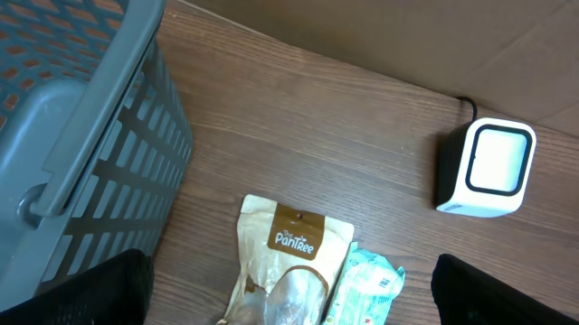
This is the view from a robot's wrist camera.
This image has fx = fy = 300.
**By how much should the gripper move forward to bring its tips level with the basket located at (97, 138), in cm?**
5.5 centimeters

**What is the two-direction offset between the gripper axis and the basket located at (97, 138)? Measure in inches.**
3.5 inches to the left, then 0.9 inches up

